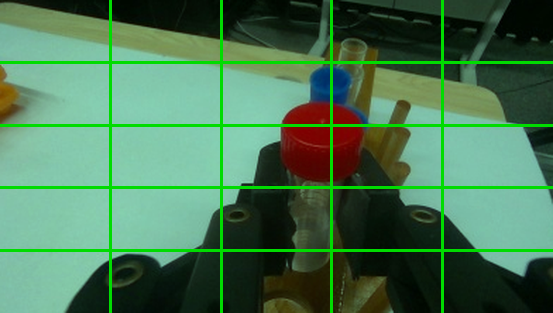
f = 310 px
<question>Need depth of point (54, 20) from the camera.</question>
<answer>48.9cm</answer>
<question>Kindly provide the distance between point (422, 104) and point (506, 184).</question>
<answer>13.2cm</answer>
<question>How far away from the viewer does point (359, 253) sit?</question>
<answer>7.9cm</answer>
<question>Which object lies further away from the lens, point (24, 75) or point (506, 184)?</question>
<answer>Point (24, 75)</answer>
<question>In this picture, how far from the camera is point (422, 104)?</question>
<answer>34.6cm</answer>
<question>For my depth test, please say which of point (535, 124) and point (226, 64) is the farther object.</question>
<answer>Point (535, 124)</answer>
